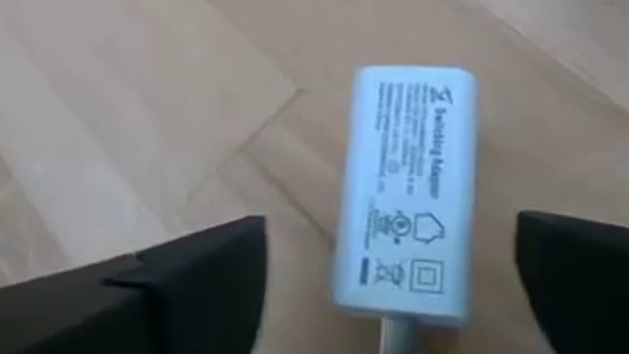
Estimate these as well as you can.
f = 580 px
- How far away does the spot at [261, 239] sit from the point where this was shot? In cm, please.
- 10.2 cm.
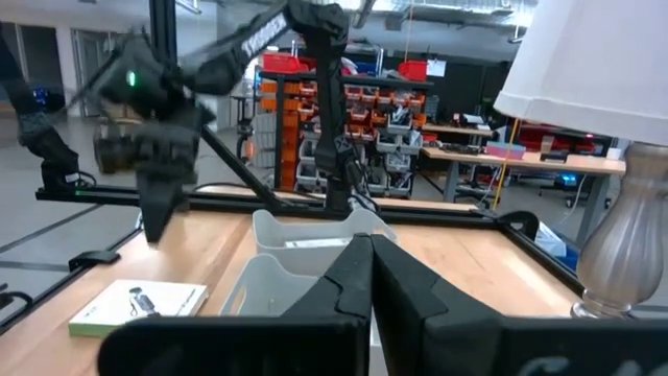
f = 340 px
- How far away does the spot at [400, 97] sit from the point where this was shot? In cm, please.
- 217.7 cm.
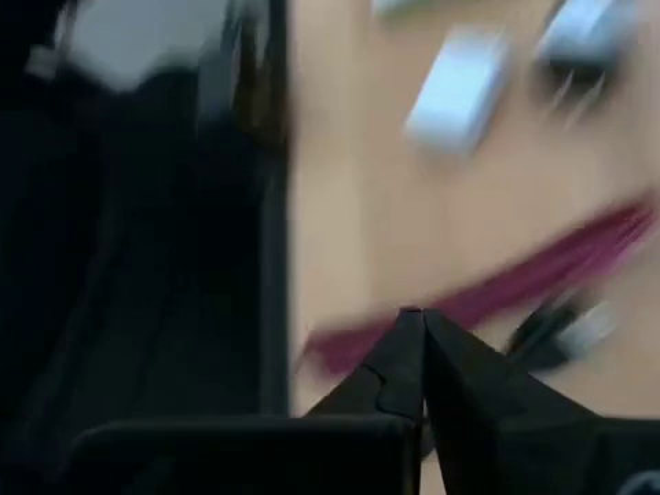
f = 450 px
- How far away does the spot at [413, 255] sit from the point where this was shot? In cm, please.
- 22.1 cm.
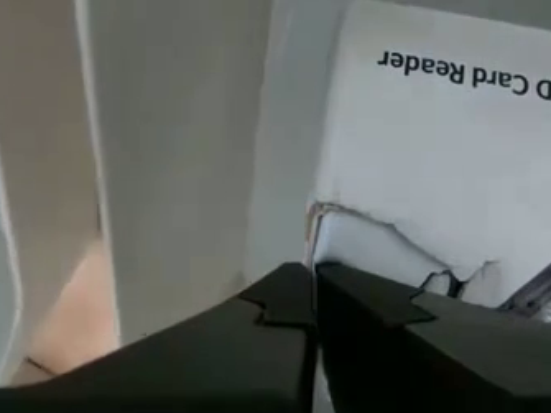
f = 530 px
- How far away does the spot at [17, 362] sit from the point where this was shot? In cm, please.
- 17.4 cm.
